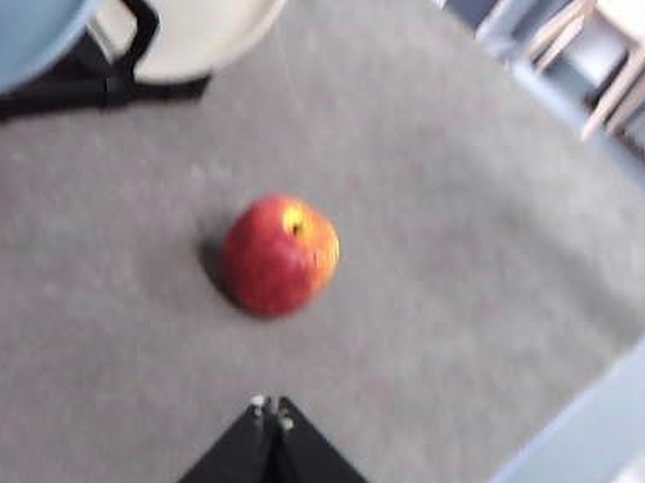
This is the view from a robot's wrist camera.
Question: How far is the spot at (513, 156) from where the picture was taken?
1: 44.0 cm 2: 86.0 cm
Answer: 2: 86.0 cm

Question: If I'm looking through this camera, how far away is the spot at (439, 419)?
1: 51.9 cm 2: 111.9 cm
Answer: 1: 51.9 cm

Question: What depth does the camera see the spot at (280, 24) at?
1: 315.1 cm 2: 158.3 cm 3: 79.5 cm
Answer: 3: 79.5 cm

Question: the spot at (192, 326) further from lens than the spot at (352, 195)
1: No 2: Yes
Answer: 1: No

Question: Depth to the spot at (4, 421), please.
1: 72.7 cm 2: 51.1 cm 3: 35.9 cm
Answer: 3: 35.9 cm

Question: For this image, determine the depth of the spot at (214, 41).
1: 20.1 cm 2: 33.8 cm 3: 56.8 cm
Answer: 3: 56.8 cm

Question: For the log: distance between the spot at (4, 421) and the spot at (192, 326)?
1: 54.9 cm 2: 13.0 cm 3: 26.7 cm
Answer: 2: 13.0 cm

